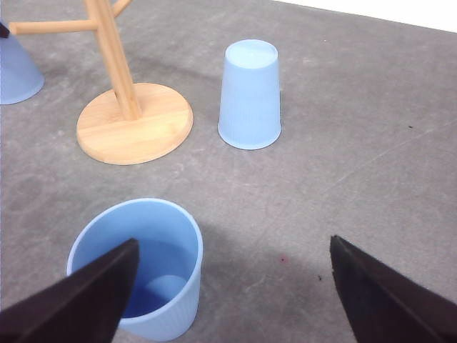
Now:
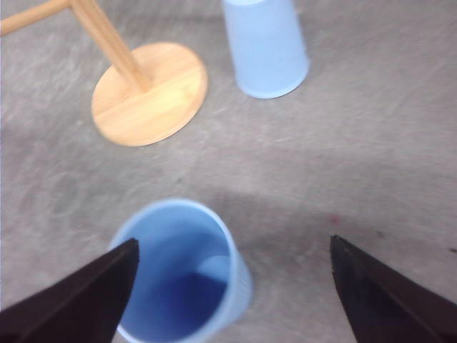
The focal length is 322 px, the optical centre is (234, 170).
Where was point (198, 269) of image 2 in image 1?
[148, 285]
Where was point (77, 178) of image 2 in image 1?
[44, 181]
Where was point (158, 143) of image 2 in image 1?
[134, 166]
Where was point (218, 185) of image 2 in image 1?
hidden
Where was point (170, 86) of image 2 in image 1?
[158, 119]
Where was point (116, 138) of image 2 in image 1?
[94, 152]
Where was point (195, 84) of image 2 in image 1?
[181, 123]
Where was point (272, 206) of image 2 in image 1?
[230, 238]
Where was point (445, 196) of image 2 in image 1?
[376, 255]
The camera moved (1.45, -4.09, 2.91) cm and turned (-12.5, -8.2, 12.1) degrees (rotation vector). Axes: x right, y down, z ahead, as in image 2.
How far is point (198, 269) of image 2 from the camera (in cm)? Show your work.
In image 1: (148, 285)
Lens distortion: small
Without the rotation = (148, 285) rotated by (12.5, 8.2, -12.1) degrees = (216, 219)
Disparity in y = 219 - 269 = -50 px
Pixels from centre = 219 - 170 = 49 px
Depth = (focal length * move down - pixels from centre * move ahead) / disparity = (322 * (-4.09) - 49 * 2.91) / (-50) = (-1316.98 - 142.59) / (-50) = -1459.57 / (-50) = 29.2 cm
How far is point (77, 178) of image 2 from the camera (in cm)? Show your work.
In image 1: (44, 181)
Lens distortion: small
Without the rotation = (44, 181) rotated by (12.5, 8.2, -12.1) degrees = (100, 145)
Disparity in y = 145 - 178 = -33 px
Pixels from centre = 145 - 170 = -25 px
Depth = (focal length * move down - pixels from centre * move ahead) / disparity = (322 * (-4.09) - (-25) * 2.91) / (-33) = (-1316.98 - (-72.75)) / (-33) = -1244.23 / (-33) = 37.7 cm
